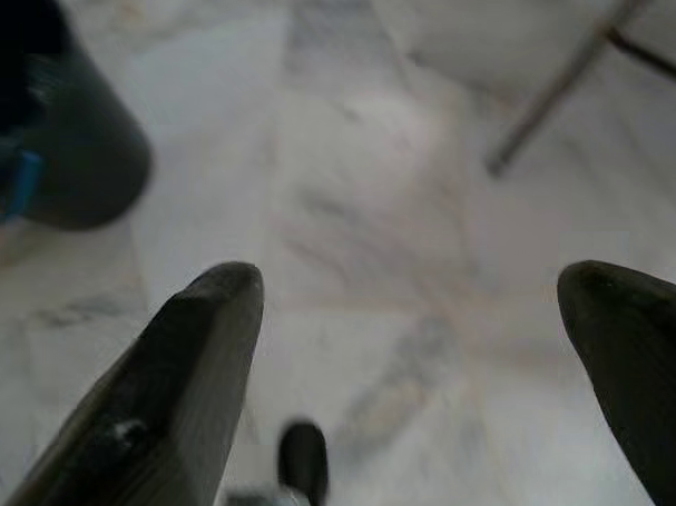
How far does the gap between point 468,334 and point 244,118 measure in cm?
52.0

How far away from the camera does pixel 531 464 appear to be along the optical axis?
0.66 m

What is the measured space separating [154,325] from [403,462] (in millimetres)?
668

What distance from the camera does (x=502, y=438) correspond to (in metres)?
0.67

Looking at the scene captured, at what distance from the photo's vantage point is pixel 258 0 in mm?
825

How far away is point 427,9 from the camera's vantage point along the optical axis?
831 millimetres

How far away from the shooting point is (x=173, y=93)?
0.81 meters

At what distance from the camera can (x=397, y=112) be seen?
2.632ft

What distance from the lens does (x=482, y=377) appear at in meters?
0.69

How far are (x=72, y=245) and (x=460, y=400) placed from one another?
0.69 metres

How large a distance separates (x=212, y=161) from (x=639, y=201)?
30.23 inches

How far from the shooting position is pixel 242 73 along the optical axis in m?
0.81

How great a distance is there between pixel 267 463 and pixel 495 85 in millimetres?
739

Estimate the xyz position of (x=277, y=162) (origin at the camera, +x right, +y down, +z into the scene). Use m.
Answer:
(-0.103, -0.153, 0.770)

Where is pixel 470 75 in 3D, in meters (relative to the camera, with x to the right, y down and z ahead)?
(0.241, -0.326, 0.823)

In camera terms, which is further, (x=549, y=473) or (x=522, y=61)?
(x=522, y=61)

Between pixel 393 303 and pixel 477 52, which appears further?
pixel 477 52

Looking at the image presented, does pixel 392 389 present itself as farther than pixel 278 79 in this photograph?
No

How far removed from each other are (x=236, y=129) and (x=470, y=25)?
0.47 meters

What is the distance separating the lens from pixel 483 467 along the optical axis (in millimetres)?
659

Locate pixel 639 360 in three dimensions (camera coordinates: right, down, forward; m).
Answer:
(0.049, 0.017, 0.073)
